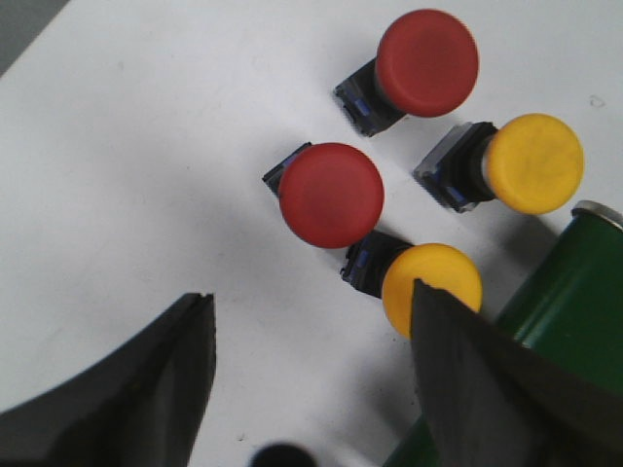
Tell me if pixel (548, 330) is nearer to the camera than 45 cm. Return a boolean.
true
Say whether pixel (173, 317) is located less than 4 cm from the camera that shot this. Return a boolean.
false
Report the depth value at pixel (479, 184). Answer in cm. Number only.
20.4
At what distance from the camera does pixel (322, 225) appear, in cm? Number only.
16.9
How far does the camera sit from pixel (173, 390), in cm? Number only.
8.8
